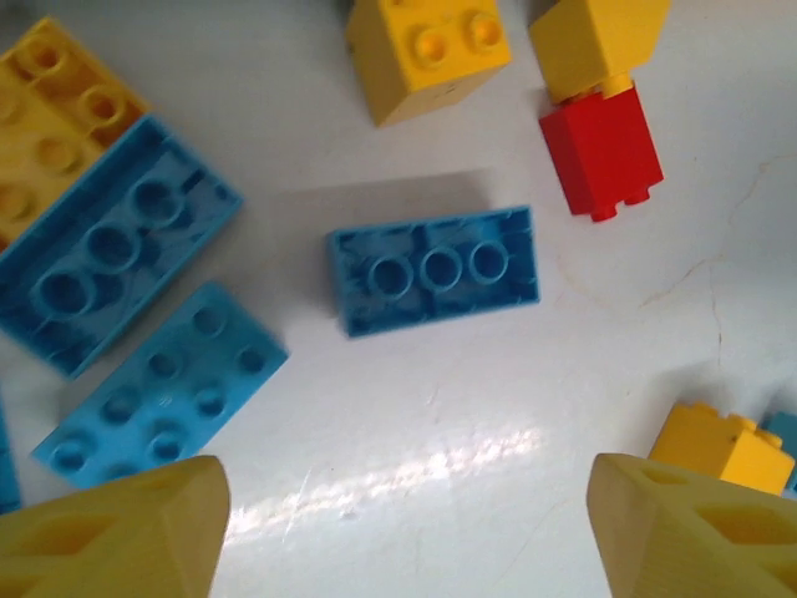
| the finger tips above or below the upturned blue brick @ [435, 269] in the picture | below |
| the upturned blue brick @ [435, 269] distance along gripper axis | 3 inches |
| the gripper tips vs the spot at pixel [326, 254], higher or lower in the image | lower |
